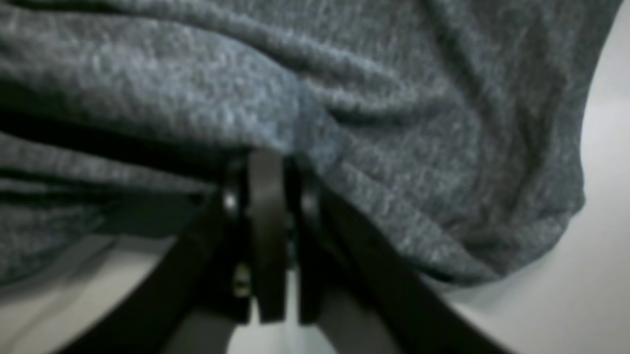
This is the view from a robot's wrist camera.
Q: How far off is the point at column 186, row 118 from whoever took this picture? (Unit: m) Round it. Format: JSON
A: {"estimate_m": 0.11}
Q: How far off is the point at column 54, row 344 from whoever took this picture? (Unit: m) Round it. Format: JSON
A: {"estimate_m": 0.13}
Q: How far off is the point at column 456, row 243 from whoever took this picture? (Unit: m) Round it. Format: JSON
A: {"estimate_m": 0.17}
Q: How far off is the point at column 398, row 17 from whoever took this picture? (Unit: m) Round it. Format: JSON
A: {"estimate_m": 0.17}
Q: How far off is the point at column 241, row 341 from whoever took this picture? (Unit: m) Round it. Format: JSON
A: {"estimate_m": 0.15}
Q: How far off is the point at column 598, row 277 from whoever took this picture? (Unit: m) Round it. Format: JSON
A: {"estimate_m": 0.22}
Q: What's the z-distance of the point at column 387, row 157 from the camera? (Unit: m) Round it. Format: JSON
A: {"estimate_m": 0.17}
